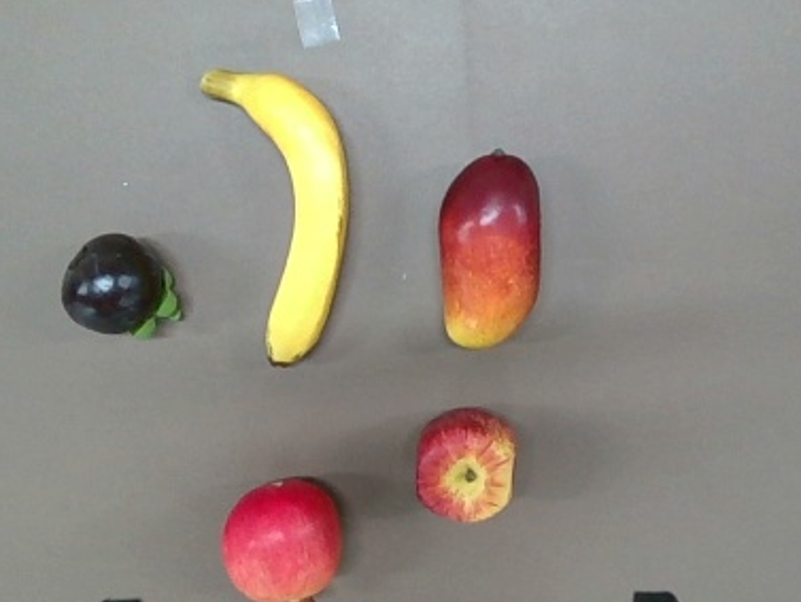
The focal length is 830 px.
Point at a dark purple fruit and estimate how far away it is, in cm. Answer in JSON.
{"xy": [111, 281], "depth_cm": 48.8}
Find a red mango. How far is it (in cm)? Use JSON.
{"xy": [491, 247], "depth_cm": 48.7}
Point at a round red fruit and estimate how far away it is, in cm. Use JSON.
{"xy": [283, 541], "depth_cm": 51.2}
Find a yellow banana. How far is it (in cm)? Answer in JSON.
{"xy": [311, 209], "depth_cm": 50.4}
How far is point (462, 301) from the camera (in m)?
0.503
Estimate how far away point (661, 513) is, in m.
0.578
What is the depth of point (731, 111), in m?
0.529
